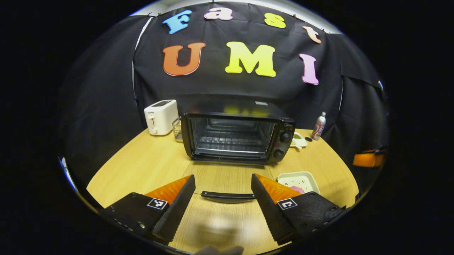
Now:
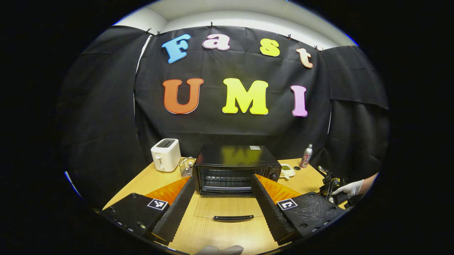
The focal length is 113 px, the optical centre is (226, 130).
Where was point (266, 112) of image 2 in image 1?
[273, 74]
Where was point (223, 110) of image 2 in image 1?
[226, 70]
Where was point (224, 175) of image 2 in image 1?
[224, 137]
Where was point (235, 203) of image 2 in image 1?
[234, 172]
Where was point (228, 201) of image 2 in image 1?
[226, 168]
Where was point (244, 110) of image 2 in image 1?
[249, 70]
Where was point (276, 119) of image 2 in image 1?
[285, 82]
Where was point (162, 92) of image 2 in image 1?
[161, 58]
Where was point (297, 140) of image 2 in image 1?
[308, 108]
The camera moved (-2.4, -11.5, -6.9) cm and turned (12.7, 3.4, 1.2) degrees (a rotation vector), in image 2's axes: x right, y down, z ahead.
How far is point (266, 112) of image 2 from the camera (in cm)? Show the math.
Same point in image 1: (273, 74)
Lens distortion: too large to triangulate
Depth ≈ 75.2 cm
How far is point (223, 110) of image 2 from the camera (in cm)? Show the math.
Same point in image 1: (226, 70)
Lens distortion: too large to triangulate
Depth ≈ 73.8 cm
